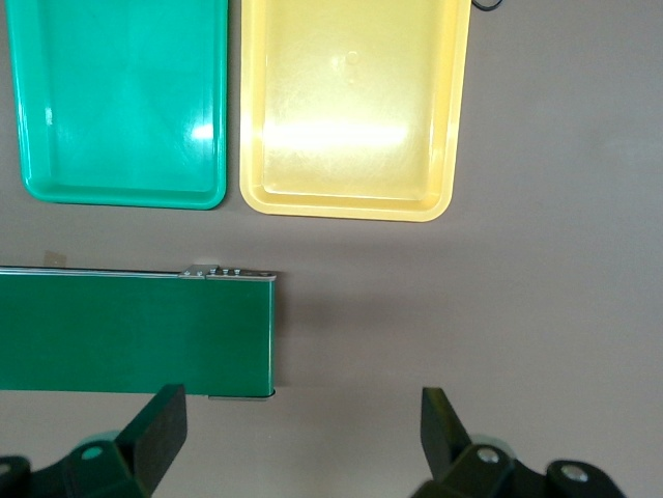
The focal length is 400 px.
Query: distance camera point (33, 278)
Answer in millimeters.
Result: 470
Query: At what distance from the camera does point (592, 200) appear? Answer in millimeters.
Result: 533
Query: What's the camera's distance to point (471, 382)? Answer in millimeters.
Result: 578
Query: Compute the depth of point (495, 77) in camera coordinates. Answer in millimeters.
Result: 503
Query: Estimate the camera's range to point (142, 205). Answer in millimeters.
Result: 506
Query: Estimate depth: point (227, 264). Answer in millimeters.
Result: 543
